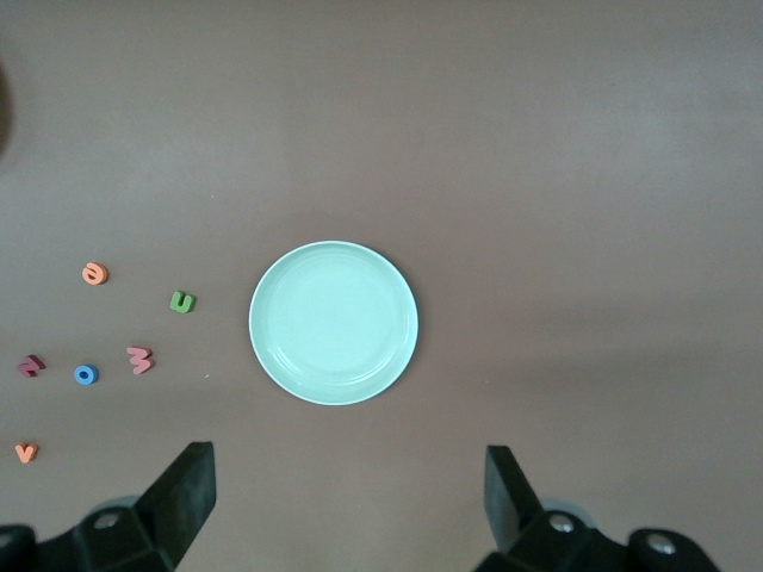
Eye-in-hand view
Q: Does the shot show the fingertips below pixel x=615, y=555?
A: No
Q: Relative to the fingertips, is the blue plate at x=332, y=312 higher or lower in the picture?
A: Higher
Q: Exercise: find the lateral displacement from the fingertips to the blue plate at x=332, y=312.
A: Left by 4.9 cm
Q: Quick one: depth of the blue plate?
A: Approximately 56.1 cm
